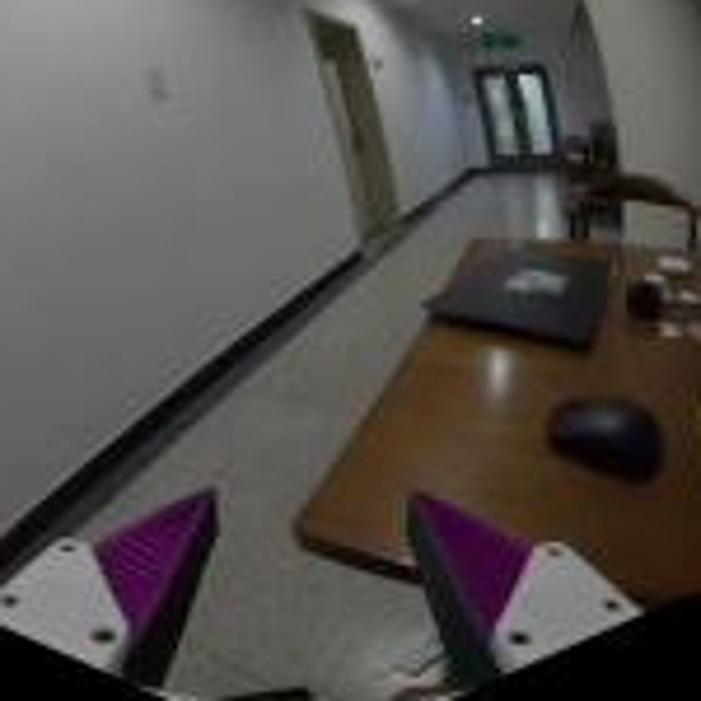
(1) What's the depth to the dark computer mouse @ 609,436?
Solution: That's 10.2 in.
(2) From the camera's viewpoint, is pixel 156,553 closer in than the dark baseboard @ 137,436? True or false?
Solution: True.
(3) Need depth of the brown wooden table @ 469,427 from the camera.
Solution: Around 13.6 in.
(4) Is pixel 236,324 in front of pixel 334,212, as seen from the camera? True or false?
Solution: True.
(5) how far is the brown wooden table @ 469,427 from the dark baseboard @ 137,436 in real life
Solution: About 66.9 in.
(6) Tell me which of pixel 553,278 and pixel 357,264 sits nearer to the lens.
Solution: Pretty sure it's pixel 553,278.
